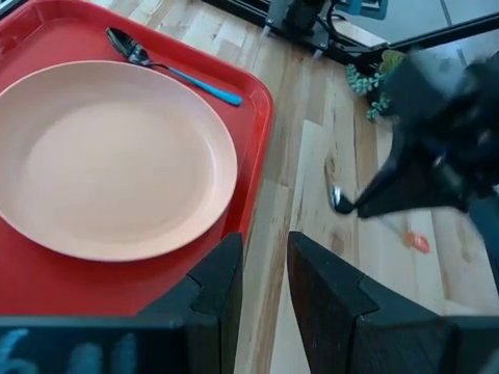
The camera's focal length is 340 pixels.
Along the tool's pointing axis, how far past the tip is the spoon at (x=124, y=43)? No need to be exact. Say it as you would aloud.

forty centimetres

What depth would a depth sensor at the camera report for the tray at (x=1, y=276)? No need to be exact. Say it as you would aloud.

twenty-eight centimetres

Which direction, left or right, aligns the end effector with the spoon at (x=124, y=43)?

left

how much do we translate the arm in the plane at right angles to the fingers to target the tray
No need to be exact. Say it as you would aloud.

twenty-one centimetres left / eleven centimetres down

